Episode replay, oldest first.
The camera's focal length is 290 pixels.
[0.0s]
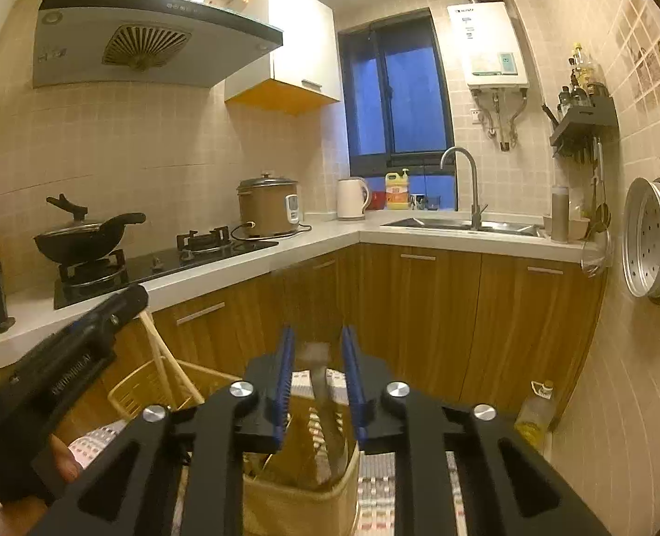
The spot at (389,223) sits 138.0 cm from the camera.
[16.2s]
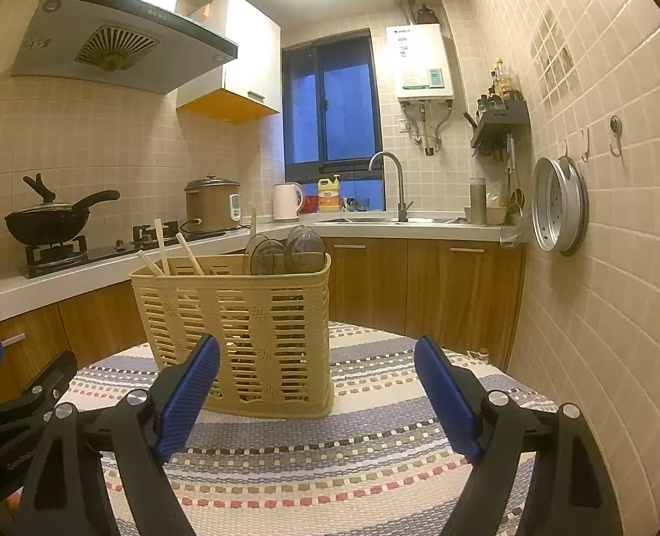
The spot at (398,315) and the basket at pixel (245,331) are 108.3 cm apart.
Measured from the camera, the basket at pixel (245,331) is 22.4 cm away.
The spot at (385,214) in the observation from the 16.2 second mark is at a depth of 169.9 cm.
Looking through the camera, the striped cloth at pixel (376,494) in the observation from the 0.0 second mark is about 21.3 cm away.
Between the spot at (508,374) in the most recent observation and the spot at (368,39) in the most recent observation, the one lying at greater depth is the spot at (368,39) in the most recent observation.
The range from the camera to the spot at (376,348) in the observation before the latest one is 129.4 cm.
